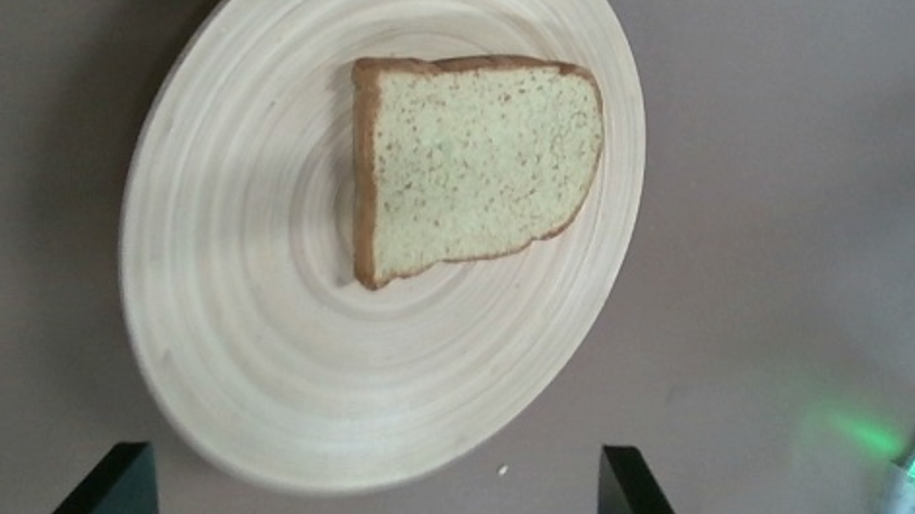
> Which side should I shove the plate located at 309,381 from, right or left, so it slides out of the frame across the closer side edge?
right
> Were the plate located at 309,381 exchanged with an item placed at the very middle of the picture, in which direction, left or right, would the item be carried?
left
